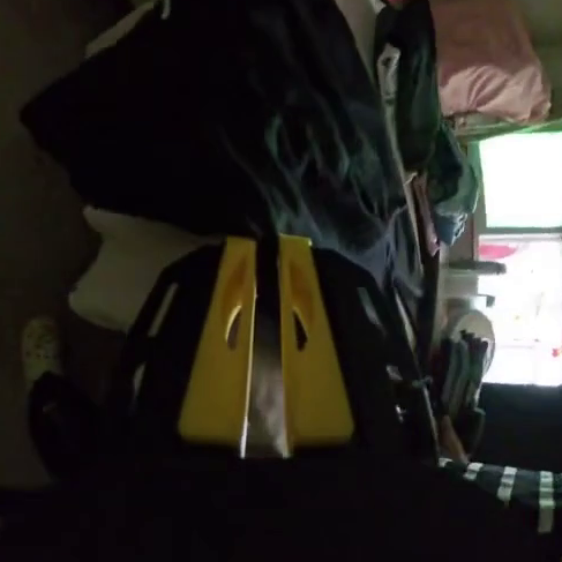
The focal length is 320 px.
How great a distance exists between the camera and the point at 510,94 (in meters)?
1.71

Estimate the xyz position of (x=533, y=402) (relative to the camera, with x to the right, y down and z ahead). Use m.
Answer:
(1.272, 0.648, 1.301)

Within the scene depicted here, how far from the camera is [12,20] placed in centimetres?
51.9

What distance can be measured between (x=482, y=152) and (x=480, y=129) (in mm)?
235

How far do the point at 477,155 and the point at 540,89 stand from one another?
0.76m

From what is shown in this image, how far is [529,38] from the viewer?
150.4cm

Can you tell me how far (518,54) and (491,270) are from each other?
1552mm

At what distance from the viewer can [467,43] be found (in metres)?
1.72

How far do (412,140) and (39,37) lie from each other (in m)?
1.10

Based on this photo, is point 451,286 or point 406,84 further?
point 451,286

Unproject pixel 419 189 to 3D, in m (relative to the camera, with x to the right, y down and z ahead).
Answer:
(0.456, -0.288, 0.975)

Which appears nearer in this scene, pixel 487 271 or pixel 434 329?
pixel 434 329

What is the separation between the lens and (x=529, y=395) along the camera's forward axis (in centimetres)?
134.1

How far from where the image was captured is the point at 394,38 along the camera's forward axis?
0.54 m

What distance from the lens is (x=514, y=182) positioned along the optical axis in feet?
6.88

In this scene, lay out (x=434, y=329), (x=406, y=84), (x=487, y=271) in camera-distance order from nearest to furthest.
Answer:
1. (x=406, y=84)
2. (x=434, y=329)
3. (x=487, y=271)

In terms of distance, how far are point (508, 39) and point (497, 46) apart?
12.8cm

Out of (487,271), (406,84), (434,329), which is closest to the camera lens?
(406,84)

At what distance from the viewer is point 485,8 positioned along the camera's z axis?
169.3 centimetres

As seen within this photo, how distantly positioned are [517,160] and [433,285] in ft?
5.97

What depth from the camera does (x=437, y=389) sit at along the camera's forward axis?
1.16m

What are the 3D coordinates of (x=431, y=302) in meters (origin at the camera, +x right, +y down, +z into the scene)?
(0.614, 0.099, 1.254)
